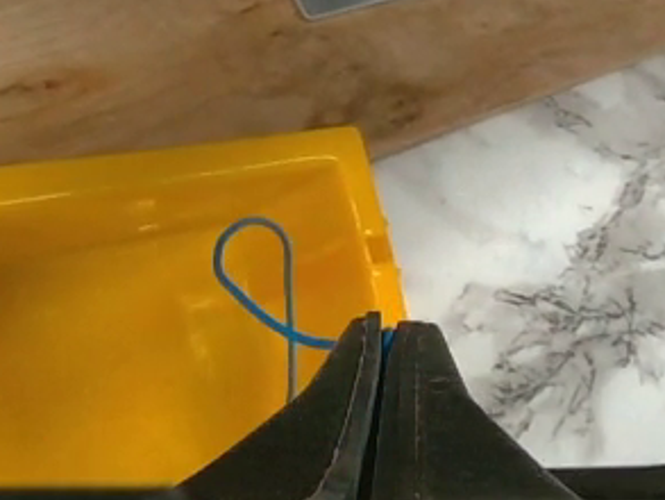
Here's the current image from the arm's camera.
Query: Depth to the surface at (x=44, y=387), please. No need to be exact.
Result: The depth of the surface at (x=44, y=387) is 0.27 meters.
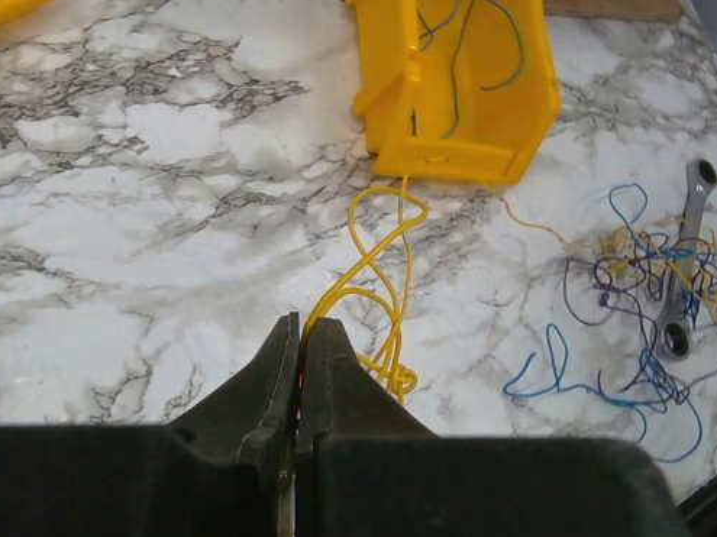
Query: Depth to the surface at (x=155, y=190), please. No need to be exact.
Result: The depth of the surface at (x=155, y=190) is 0.33 meters.
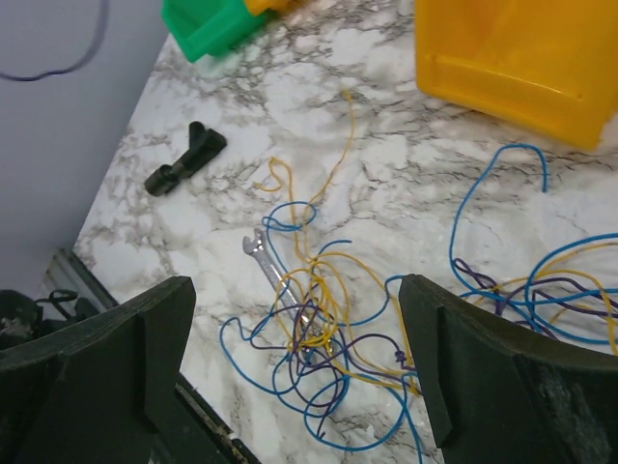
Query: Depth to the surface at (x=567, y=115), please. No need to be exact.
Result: The depth of the surface at (x=567, y=115) is 0.19 meters.
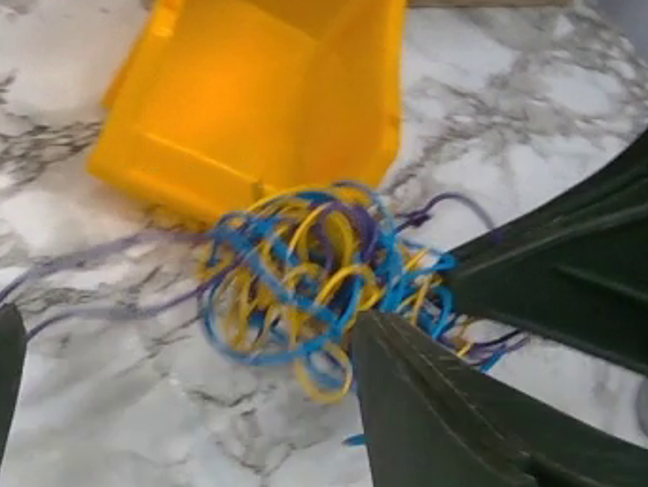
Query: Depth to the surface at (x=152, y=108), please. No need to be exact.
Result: The depth of the surface at (x=152, y=108) is 0.36 meters.
